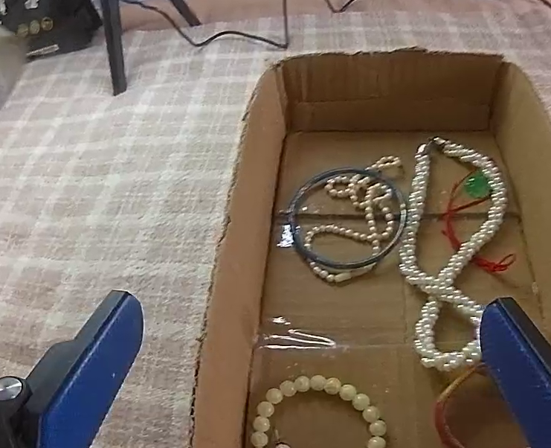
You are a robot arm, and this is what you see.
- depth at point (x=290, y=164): 30.7 centimetres
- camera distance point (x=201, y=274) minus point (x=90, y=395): 18.6 centimetres
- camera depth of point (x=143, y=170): 33.5 centimetres
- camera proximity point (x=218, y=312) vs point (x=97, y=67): point (x=218, y=312)
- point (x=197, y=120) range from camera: 36.8 centimetres
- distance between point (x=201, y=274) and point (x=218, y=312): 8.2 centimetres
